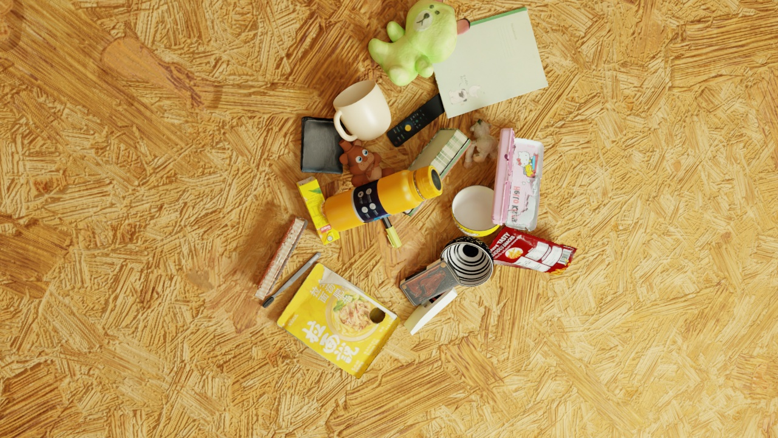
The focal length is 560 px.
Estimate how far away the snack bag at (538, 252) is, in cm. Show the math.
Edges: (491, 242), (568, 265)
Physical size across the view ≈ 18.6 cm
Size in the image = sqrt((568 - 491)^2 + (265 - 242)^2) = 80 px
Distance from the camera = focal length * physical size / size in the image = 560 * 18.6 / 80 = 130.2 cm
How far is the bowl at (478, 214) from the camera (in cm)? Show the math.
Edges: (475, 185), (475, 236)
Physical size across the view ≈ 11.6 cm
Size in the image = 236 - 185 = 51 px
Distance from the camera = focal length * physical size / size in the image = 560 * 11.6 / 51 = 127.4 cm
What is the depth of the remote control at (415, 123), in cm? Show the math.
Edges: (390, 141), (442, 101)
Physical size across the view ≈ 14.0 cm
Size in the image = sqrt((442 - 390)^2 + (141 - 101)^2) = 66 px
Distance from the camera = focal length * physical size / size in the image = 560 * 14.0 / 66 = 118.8 cm
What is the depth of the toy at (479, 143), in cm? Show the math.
Edges: (478, 119), (470, 165)
Physical size across the view ≈ 10.4 cm
Size in the image = sqrt((478 - 470)^2 + (165 - 119)^2) = 47 px
Distance from the camera = focal length * physical size / size in the image = 560 * 10.4 / 47 = 123.9 cm
